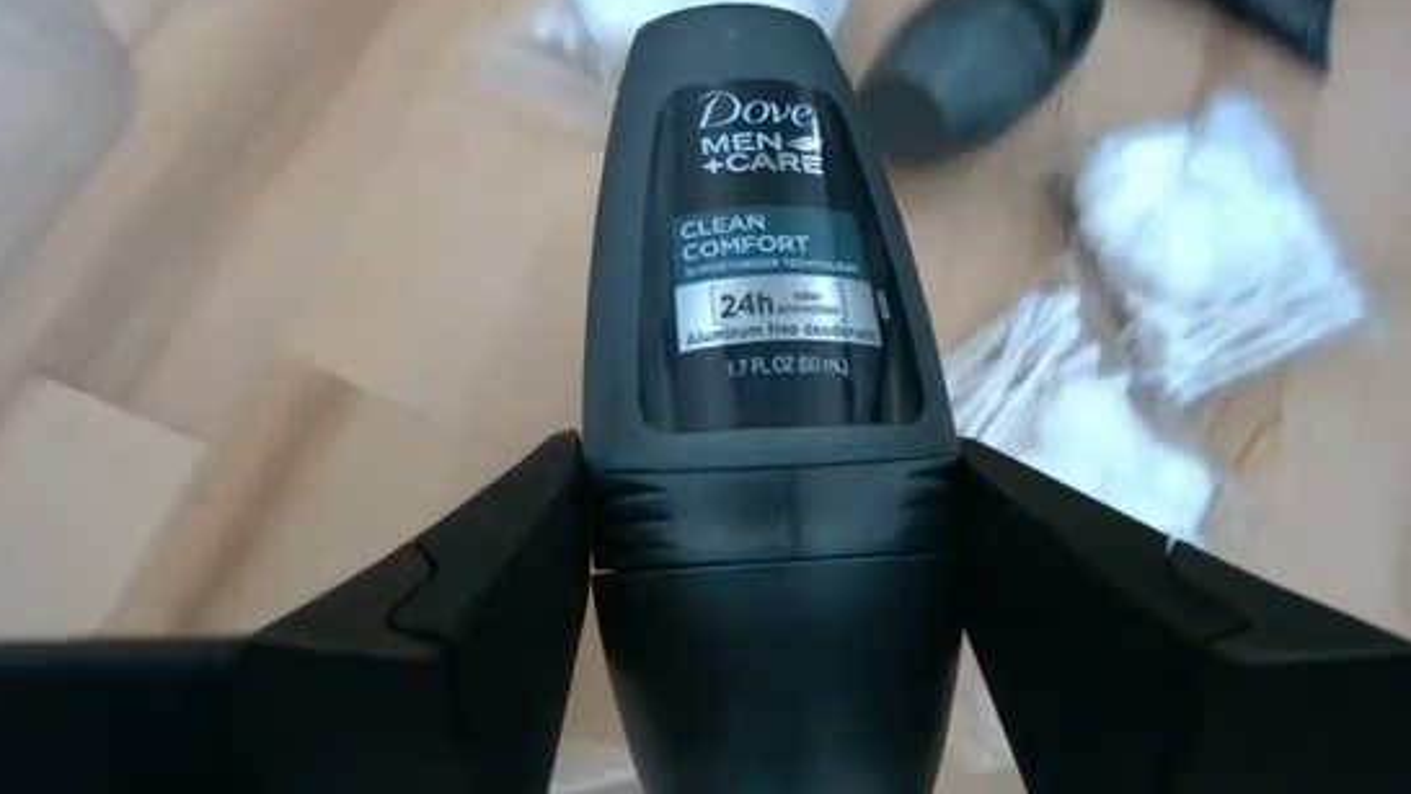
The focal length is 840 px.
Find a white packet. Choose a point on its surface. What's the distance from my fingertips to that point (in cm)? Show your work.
Where the fingertips would meet: pixel (771, 482), depth ≈ 11.0 cm
White packet: pixel (1208, 246), depth ≈ 24.3 cm
Ahead = object depth − fingertip depth = 24.3 − 11.0 = 13.3 cm
Right of the fingertips ≈ 14.1 cm
Down from the fingertips ≈ -4.5 cm
Distance = √(ahead² + right² + down²) = √(13.3² + 14.1² + (-4.5)²) = 19.9 cm
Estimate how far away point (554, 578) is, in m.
0.084
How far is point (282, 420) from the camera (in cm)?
19.8
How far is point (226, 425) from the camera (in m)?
0.195
